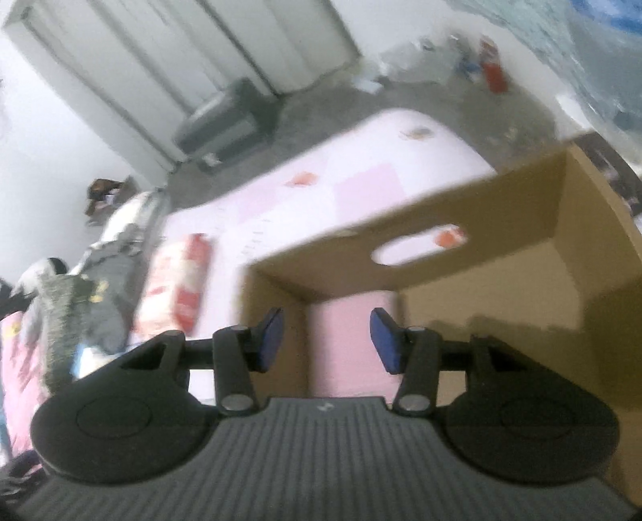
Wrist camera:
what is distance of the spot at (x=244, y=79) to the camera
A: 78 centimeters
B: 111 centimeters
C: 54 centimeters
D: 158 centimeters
D
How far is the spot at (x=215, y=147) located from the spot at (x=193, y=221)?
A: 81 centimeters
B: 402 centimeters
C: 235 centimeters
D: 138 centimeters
D
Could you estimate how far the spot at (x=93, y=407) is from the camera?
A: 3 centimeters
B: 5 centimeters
B
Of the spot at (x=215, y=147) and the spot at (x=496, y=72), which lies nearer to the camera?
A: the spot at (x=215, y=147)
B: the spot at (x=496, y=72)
B
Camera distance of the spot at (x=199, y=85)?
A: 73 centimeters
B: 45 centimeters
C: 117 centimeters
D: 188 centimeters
D
